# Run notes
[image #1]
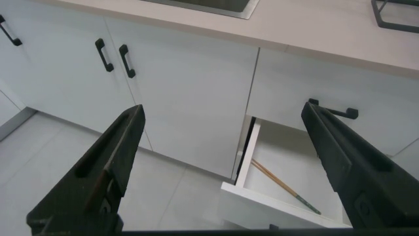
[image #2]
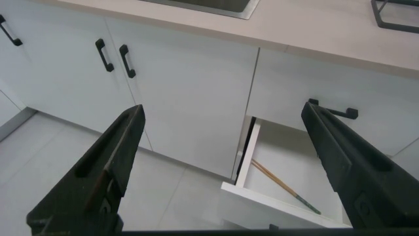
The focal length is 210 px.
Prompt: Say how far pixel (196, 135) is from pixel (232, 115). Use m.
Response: 0.198

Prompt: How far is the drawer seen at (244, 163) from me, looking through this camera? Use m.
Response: 0.559

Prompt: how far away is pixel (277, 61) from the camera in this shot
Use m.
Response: 0.452

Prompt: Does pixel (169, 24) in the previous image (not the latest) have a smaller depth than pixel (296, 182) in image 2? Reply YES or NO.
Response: YES

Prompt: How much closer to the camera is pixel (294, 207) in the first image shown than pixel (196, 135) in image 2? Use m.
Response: 0.321

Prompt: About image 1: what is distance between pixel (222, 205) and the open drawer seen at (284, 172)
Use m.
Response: 0.261

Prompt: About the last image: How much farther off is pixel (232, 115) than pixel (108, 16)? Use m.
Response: 0.137

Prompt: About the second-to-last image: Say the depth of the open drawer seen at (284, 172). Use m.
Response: 0.690

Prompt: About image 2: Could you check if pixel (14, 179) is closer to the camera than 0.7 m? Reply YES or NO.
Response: NO

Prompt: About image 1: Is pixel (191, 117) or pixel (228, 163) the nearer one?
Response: pixel (191, 117)

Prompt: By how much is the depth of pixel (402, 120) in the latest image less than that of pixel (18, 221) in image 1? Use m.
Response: 0.462

